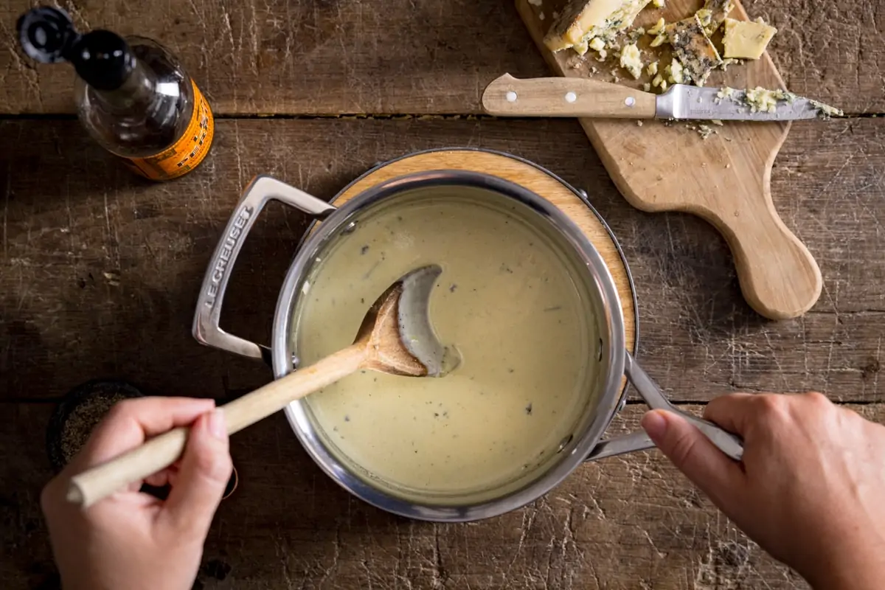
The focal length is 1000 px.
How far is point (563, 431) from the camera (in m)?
0.58
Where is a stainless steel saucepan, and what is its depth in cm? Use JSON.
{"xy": [335, 231], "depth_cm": 56.2}
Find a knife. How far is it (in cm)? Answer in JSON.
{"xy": [633, 102], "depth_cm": 62.6}
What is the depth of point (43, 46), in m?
0.50
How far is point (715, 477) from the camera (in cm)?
52.7
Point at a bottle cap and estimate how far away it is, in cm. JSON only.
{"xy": [76, 47], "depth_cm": 49.8}
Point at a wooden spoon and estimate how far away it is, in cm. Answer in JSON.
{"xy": [372, 350], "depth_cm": 56.8}
